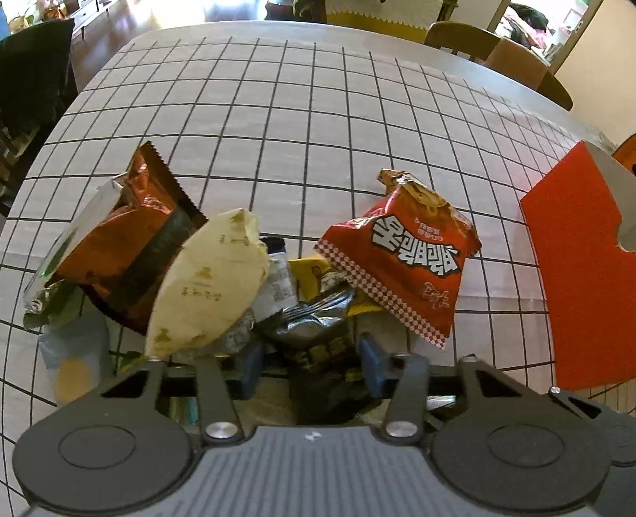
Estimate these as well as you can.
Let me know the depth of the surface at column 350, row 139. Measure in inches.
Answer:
Around 10.3 in.
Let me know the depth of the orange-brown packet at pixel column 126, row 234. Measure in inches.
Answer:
Around 5.1 in.
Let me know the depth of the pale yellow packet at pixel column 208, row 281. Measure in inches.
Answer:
Around 4.8 in.
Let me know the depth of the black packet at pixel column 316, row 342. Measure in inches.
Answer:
Around 5.9 in.
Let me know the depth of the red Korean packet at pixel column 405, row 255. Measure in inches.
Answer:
Around 7.0 in.
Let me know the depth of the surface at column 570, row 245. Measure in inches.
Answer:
Around 8.1 in.
